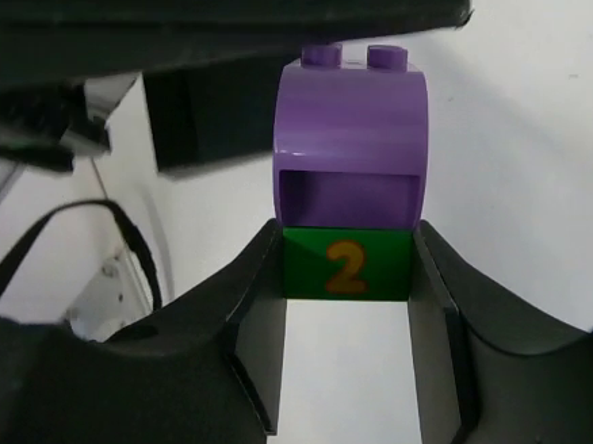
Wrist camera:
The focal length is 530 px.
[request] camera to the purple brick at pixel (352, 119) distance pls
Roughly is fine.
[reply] Approximately 11cm
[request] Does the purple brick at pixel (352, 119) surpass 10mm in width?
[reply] Yes
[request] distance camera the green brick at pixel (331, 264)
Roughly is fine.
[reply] Approximately 13cm
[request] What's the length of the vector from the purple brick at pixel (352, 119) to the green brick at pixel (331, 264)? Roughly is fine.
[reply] Approximately 4cm
